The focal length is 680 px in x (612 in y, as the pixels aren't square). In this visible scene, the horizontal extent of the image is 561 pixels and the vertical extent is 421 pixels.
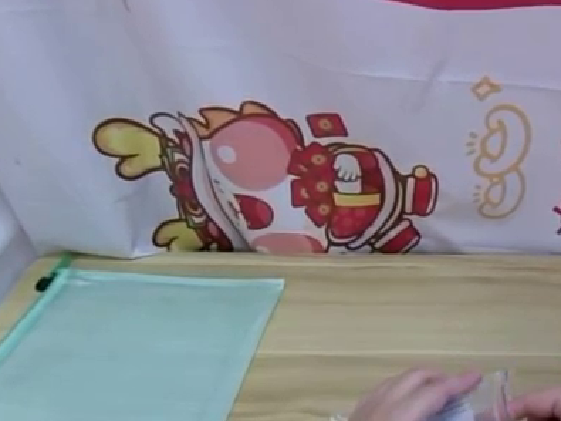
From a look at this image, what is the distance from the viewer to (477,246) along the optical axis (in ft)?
2.40

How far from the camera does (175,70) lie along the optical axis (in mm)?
681

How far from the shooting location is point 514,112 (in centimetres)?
63.8

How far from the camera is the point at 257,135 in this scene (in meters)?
0.69

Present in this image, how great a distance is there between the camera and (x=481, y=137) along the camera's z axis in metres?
0.66

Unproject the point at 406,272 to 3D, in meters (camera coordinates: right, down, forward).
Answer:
(0.130, 0.070, 0.702)

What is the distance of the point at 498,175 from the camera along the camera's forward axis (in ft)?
2.22

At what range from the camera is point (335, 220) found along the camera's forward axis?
75.1cm

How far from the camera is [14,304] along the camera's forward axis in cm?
75.2

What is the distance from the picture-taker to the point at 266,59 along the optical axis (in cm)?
65.0
